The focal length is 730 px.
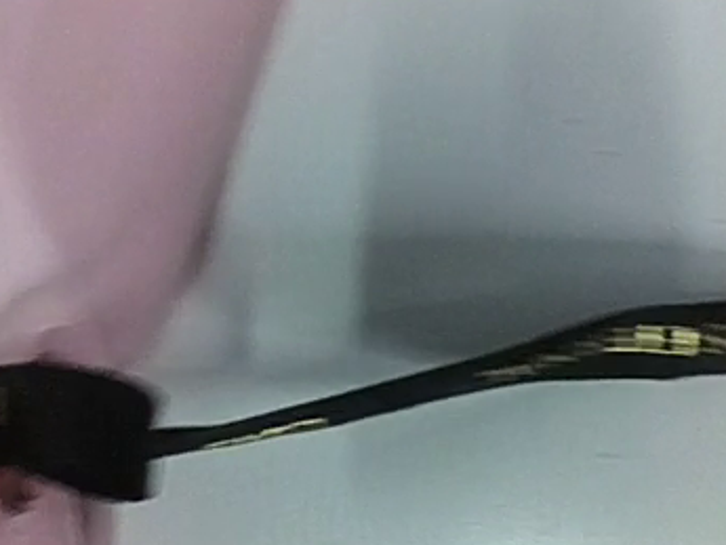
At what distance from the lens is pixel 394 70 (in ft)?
0.749

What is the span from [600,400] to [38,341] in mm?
162

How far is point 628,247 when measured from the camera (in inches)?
8.02

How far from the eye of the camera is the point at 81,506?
23.7 cm

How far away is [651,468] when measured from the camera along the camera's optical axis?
0.197 m

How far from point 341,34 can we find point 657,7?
10.3cm

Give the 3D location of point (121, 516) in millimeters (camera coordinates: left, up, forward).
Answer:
(90, -88, 247)

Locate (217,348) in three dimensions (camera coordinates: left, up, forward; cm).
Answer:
(4.9, -2.5, 23.9)

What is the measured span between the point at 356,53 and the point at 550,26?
0.208ft

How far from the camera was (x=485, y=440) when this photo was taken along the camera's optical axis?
21.2 cm

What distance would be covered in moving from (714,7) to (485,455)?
15.9cm

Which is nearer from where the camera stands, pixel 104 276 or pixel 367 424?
pixel 104 276

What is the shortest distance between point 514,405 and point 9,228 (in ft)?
0.494

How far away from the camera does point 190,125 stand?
0.209m

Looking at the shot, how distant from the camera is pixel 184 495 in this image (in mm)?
240

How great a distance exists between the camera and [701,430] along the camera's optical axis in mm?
193

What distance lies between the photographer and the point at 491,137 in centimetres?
21.8

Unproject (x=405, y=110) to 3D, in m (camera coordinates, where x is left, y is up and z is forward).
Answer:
(-0.013, 0.051, 0.226)

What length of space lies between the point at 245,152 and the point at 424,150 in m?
0.061

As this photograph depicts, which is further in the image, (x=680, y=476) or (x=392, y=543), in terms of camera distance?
(x=392, y=543)
